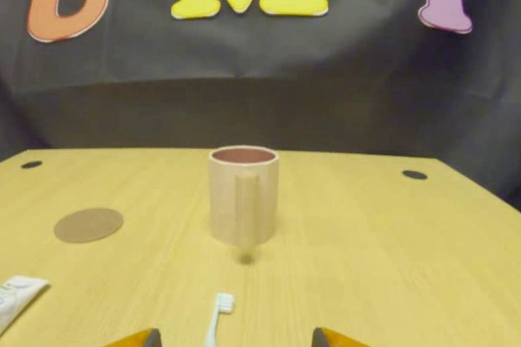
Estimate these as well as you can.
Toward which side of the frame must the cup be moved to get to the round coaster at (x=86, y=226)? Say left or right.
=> Left
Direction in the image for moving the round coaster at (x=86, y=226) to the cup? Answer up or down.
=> Up
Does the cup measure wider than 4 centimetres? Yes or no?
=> Yes
